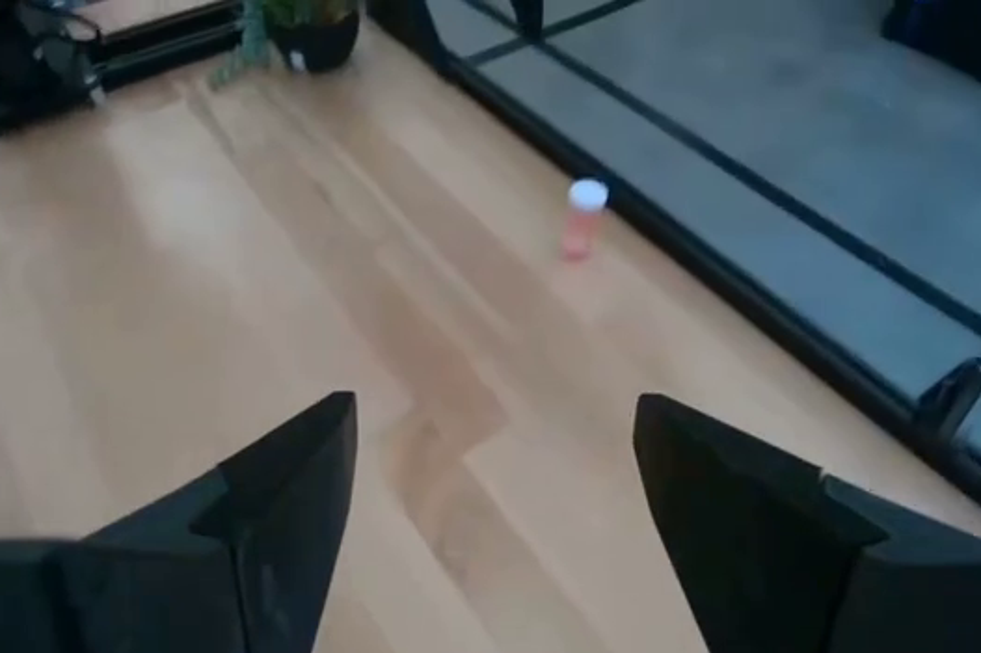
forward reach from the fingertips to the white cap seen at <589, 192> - 357 millimetres
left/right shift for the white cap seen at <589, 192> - 99 millimetres to the right
